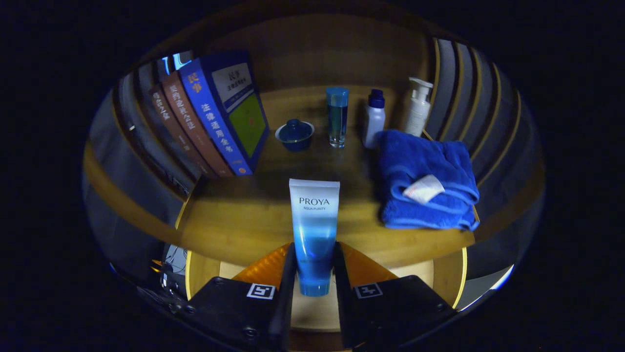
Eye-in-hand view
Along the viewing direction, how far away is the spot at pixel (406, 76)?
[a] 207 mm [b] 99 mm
a
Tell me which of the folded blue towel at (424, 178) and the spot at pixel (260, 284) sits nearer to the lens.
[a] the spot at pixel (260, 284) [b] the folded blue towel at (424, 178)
a
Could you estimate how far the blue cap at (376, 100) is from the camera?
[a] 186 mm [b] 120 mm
a
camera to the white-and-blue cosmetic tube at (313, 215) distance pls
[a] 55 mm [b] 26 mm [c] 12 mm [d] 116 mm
d
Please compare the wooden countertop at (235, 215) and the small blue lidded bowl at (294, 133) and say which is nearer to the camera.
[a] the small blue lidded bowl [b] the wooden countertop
b
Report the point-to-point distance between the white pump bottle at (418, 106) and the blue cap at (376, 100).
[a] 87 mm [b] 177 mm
a
